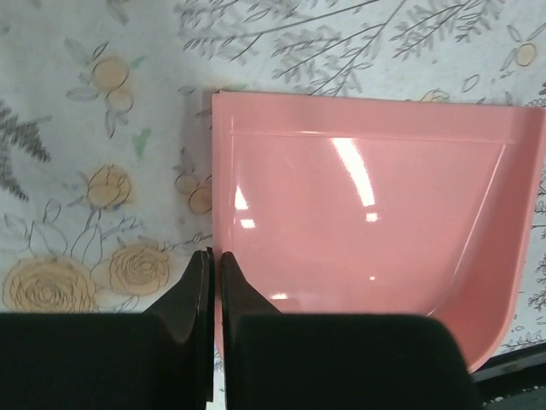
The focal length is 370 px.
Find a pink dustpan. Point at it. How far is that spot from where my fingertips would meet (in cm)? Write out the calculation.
Where the fingertips would meet: pixel (216, 255), depth: about 14.9 cm
Pink dustpan: pixel (374, 191), depth: about 17.2 cm
Forward = object depth - fingertip depth = 17.2 - 14.9 = 2.3 cm
Right of the fingertips: about 7.4 cm
Down from the fingertips: about -2.7 cm
Distance = sqrt(forward^2 + right^2 + down^2) = sqrt(2.3^2 + 7.4^2 + (-2.7)^2) = 8.2 cm
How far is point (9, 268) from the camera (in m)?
0.15
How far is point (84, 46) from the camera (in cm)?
13.1
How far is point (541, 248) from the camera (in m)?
0.19
